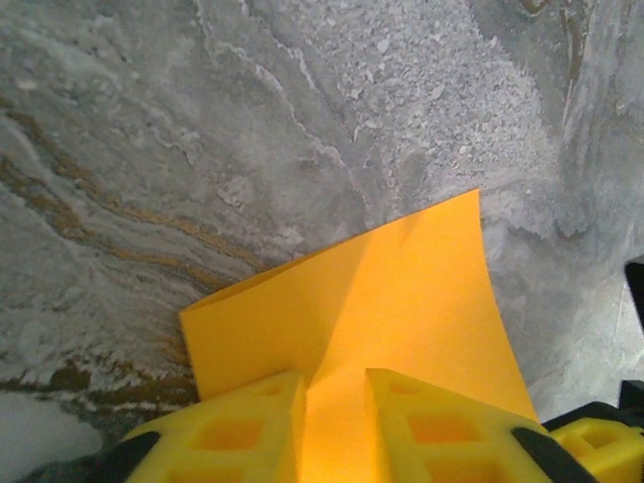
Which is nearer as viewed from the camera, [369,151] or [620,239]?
[369,151]

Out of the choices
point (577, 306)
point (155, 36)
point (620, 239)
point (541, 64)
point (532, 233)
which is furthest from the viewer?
point (620, 239)

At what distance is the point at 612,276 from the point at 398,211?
0.21 metres

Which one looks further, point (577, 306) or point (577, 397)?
point (577, 397)

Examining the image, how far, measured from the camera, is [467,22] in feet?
0.35

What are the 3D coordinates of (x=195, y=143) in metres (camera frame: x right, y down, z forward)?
(-0.023, -0.017, 0.068)

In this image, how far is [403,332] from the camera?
0.376 ft

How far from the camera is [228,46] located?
0.07 m

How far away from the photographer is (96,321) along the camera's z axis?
6.3cm

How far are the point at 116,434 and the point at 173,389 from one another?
0.45 inches

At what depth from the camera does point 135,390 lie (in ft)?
0.23

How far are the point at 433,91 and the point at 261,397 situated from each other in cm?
8.5

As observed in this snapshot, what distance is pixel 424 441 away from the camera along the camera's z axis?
0.236ft

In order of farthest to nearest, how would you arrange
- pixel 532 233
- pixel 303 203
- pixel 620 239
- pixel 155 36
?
pixel 620 239
pixel 532 233
pixel 303 203
pixel 155 36

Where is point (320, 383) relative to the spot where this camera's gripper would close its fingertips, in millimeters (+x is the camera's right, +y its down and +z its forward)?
(-3, 0, 4)

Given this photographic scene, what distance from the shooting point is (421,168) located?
0.349 ft

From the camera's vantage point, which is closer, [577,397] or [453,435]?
[453,435]

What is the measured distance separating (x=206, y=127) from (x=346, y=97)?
3.3 cm

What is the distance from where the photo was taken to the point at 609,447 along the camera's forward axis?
138 mm

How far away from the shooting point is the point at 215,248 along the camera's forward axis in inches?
2.91

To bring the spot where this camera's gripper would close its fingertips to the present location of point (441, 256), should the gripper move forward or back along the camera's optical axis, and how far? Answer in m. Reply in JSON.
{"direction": "forward", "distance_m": 0.027}

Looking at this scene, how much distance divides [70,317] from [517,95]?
0.455 feet

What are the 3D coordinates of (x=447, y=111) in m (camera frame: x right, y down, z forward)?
(0.033, -0.036, 0.109)

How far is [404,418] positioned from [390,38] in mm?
81

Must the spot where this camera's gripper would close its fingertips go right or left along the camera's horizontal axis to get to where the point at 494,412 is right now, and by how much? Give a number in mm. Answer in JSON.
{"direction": "right", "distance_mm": 28}

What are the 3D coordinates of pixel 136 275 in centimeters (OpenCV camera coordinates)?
(-3.2, 0.6, 6.6)

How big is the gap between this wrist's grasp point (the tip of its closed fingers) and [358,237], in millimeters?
37
